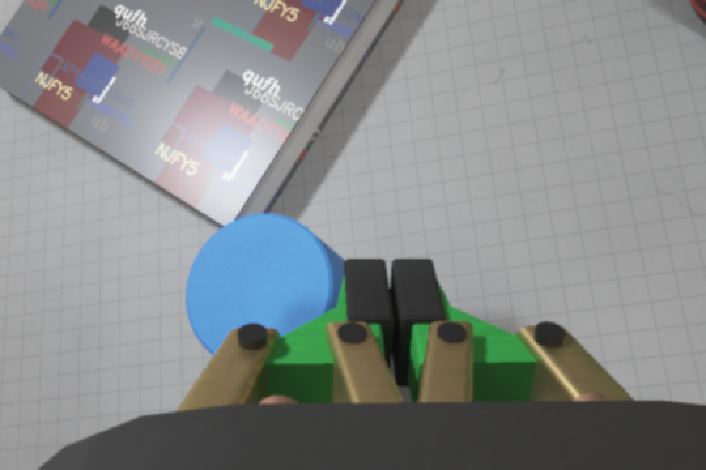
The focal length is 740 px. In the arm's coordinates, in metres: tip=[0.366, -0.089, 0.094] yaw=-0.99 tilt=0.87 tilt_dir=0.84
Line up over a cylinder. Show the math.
Cylinder: at (260, 278)
Going straight down, the gripper lands at: (455, 352)
Gap right in the image ≈ -0.040 m
Gap up in the image ≈ 0.013 m
Image right, in the arm's axes = (cos(yaw), sin(yaw)) = (cos(-0.99), sin(-0.99)) = (0.549, -0.836)
Image up, in the arm's axes = (-sin(yaw), cos(yaw)) = (0.836, 0.549)
Move = gap right × image right + gap up × image up = -0.040 × (0.549, -0.836) + 0.013 × (0.836, 0.549) = (-0.011, 0.041) m
Goal = tip + move = (0.366, -0.089) + (-0.011, 0.041) = (0.355, -0.048) m
Distance to move = √((-0.011)² + 0.041²) = 0.042 m
Lined up to begin with (within 0.02 m)? 0.042 ≥ 0.02, so no
